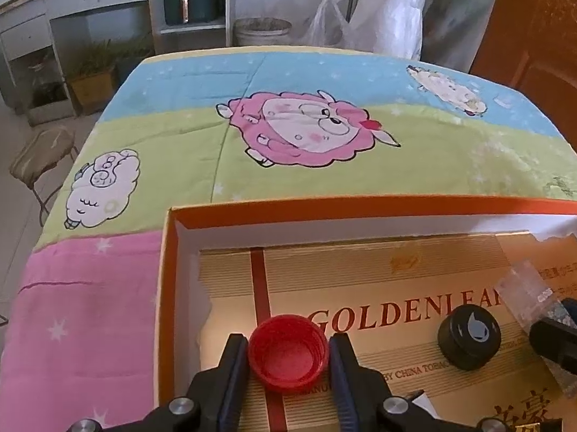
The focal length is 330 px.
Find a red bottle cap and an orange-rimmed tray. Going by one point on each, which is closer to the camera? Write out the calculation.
Red bottle cap: at (288, 358), depth ~ 12.3 cm
Orange-rimmed tray: at (380, 208), depth ~ 14.9 cm
Depths: 12.3 < 14.9
Answer: red bottle cap
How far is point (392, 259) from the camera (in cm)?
16.2
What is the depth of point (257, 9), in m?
1.35
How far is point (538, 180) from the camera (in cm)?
22.9
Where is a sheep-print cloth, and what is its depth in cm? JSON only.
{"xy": [294, 141], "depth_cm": 21.8}
